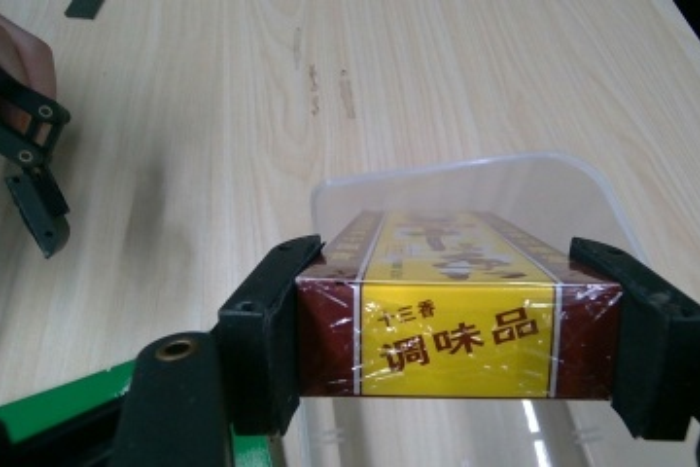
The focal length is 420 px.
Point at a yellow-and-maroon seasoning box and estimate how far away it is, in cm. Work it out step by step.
Pixel: (452, 310)
Opposite edges: (300, 302), (618, 306)
Span in pixels = √((618 - 300)² + (306 - 302)²) = 318 px
Actual span ≈ 5.7 cm
Distance from the camera = focal length · actual span / span in pixels = 420 · 5.7 / 318 = 7.5 cm
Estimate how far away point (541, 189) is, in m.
0.200
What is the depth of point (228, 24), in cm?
34.4
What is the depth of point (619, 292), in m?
0.076
